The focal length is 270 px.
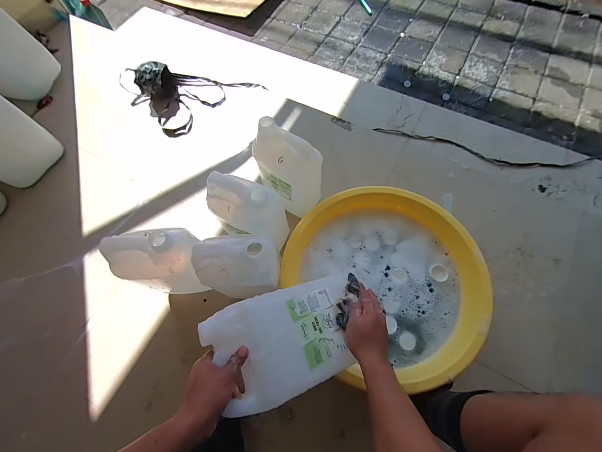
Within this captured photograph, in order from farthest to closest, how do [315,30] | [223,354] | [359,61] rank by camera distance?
[315,30], [359,61], [223,354]

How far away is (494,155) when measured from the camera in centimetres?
117.0

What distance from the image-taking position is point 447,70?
1613 millimetres

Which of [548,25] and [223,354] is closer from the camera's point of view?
[223,354]

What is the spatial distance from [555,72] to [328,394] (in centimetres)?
210.4

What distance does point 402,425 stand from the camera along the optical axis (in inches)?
13.37

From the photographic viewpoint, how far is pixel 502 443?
0.365 meters

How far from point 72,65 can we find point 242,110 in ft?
3.309

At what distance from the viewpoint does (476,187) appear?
37.20 inches

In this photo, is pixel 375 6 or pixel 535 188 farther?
pixel 375 6

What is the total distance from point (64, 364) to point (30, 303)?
0.786 feet

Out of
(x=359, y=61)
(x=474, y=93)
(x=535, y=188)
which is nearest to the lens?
(x=535, y=188)

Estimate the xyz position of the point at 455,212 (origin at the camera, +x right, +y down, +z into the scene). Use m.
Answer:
(0.556, -0.049, 0.977)

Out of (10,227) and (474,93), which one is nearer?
(10,227)

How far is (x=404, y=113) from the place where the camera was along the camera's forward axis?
1.310m

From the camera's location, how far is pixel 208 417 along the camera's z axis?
0.372 m

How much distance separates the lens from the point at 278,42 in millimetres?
1815

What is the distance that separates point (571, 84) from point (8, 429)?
2.771 metres

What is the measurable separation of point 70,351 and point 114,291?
217 millimetres

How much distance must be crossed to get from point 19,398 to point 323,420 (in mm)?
857

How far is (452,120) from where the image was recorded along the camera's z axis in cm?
123.4

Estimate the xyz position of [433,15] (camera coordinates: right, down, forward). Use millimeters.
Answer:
(922, -1457, 1882)

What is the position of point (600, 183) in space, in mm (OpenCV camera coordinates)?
(1205, -168, 1091)
